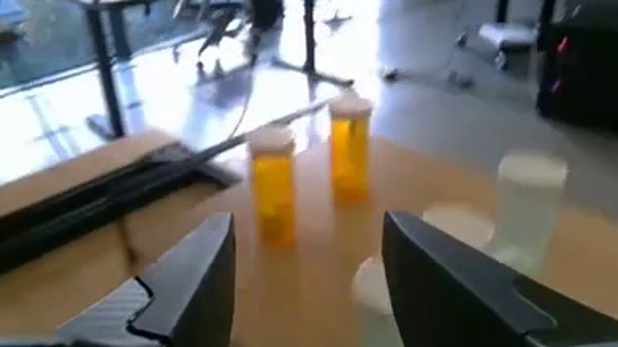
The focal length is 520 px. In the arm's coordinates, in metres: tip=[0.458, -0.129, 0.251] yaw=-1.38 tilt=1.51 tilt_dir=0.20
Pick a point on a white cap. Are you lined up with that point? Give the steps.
White cap: pixel (270, 140)
Where the gripper would land if lowered vertically: below the picture
Gap right in the picture ≈ -0.014 m
Gap up in the picture ≈ 0.147 m
Picture right, in the arm's axes = (cos(yaw), sin(yaw)) = (cos(-1.38), sin(-1.38)) = (0.190, -0.982)
Picture up, in the arm's axes = (-sin(yaw), cos(yaw)) = (0.982, 0.190)
Move = gap right · picture right + gap up · picture up = -0.014 · (0.190, -0.982) + 0.147 · (0.982, 0.190) = (0.142, 0.042) m
New position = tip + move = (0.458, -0.129) + (0.142, 0.042) = (0.600, -0.087) m
Length of the move = √(0.142² + 0.042²) = 0.148 m
Lined up (within 0.02 m)? 0.148 ≥ 0.02, so no
